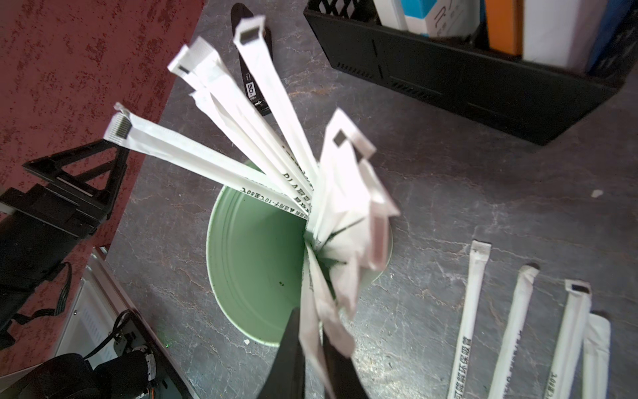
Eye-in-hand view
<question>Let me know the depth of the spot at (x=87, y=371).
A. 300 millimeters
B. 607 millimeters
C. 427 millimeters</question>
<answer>A</answer>
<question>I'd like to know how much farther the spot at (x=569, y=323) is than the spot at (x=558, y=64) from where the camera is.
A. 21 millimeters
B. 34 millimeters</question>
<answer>B</answer>
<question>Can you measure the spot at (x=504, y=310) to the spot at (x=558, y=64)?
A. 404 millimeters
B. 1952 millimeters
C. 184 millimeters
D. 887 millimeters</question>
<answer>C</answer>
